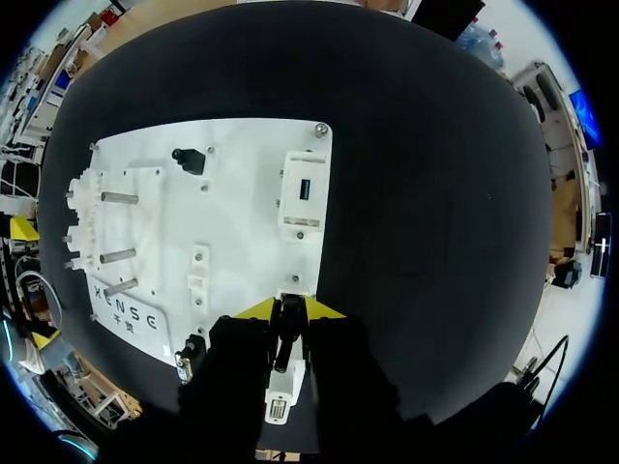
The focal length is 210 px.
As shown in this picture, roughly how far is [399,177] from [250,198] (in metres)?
0.120

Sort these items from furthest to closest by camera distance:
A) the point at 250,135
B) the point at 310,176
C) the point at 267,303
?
the point at 250,135
the point at 310,176
the point at 267,303

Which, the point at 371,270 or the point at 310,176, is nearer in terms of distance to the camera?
the point at 310,176

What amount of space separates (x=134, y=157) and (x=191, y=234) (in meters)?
0.110

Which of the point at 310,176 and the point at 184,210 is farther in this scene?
the point at 184,210

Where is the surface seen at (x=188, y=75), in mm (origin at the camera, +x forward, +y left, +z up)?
(150, 118, 162)

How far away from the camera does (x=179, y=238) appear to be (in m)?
0.151

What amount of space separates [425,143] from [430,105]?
0.158 ft

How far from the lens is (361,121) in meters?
0.149

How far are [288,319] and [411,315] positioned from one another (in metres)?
0.129

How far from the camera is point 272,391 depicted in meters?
0.095

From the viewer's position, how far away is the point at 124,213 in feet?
0.485

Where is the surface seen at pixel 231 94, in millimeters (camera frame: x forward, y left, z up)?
(151, 61, 120)

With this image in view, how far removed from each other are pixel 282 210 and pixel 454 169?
163 millimetres

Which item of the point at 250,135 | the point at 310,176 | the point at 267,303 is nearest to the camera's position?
the point at 267,303

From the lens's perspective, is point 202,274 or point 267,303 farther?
point 202,274

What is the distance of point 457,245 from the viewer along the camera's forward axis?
0.492ft

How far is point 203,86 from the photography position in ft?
0.494

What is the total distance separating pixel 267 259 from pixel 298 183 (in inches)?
2.39

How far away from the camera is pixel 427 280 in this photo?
15.2 cm

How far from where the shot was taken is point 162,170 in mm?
145

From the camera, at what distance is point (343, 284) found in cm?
15.5

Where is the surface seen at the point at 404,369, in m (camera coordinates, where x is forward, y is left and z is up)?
(0.156, -0.113, -0.153)
